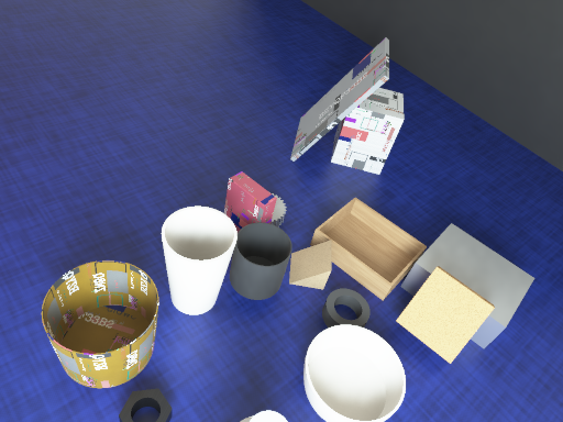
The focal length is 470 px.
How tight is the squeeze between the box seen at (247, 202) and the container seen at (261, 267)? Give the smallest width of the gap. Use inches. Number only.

0.2

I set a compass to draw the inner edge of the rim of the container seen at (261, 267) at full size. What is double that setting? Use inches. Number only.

2.3

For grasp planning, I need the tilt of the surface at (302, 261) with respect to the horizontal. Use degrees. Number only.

42

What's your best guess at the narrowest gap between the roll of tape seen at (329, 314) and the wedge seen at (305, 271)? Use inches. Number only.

0.6

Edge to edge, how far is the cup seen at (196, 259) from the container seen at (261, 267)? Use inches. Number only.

0.5

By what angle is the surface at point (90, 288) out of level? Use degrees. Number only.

87

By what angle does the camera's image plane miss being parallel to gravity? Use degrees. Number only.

45

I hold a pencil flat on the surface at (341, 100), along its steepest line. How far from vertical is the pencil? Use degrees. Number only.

28

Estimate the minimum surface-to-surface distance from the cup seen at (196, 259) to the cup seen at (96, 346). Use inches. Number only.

0.8

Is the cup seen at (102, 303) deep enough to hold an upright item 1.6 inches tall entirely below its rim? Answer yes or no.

yes

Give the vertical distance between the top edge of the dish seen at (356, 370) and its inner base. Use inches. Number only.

1.3

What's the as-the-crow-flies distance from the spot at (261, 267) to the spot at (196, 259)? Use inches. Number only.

3.0

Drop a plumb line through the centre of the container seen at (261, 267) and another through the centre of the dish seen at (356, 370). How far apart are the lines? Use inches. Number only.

6.1

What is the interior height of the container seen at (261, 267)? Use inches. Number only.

2.3

